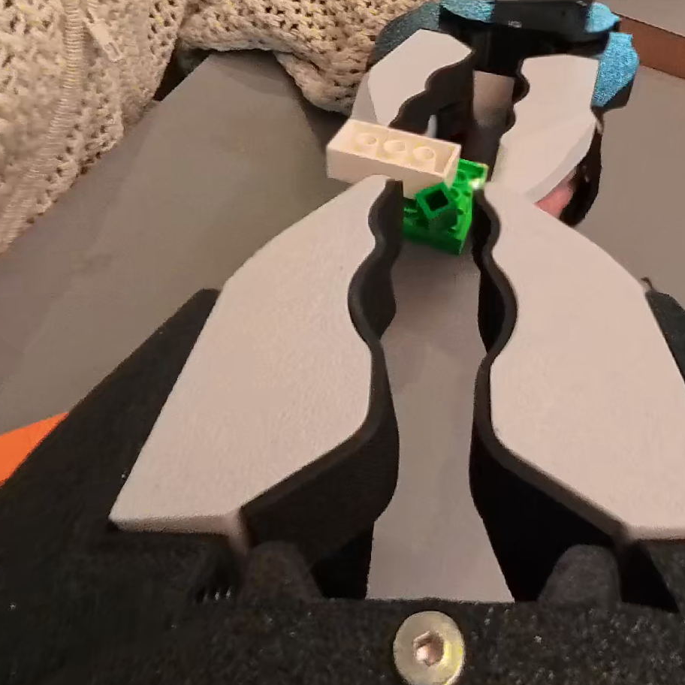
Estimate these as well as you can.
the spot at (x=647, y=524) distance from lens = 6 centimetres
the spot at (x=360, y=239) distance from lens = 10 centimetres
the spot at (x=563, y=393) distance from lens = 8 centimetres
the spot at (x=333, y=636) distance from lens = 6 centimetres
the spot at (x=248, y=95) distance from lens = 34 centimetres
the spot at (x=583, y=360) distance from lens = 8 centimetres
